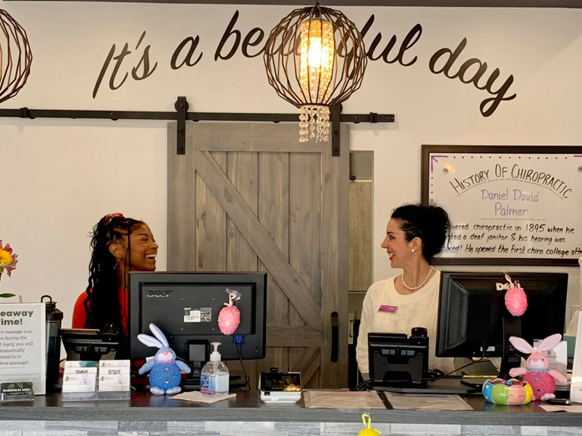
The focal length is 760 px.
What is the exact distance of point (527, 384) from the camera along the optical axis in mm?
2700

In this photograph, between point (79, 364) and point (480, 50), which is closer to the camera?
point (79, 364)

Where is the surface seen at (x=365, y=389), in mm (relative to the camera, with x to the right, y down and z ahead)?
(291, 666, 2960)

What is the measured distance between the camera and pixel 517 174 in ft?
14.9

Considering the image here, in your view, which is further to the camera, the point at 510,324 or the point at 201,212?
the point at 201,212

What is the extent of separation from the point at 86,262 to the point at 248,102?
1.34m

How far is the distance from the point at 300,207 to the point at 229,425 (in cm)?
207

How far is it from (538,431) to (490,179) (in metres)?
2.22

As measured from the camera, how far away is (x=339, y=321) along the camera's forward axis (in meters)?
4.48

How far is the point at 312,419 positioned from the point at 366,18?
108 inches

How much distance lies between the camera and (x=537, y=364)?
2.75 metres

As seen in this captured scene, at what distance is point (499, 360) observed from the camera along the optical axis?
3.65 metres

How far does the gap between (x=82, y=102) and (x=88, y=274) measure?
1.01 m

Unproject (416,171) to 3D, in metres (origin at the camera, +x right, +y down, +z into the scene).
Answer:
(0.75, -0.28, 4.53)

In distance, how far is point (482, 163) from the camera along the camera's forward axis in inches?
178

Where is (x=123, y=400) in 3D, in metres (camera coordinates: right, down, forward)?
(-0.59, 0.64, 2.70)

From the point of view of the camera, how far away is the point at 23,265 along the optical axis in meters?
4.49

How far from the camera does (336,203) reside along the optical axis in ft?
14.8

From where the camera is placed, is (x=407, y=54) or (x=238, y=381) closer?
(x=238, y=381)

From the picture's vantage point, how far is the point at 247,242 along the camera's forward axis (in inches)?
178

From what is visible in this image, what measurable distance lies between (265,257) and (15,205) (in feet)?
4.87
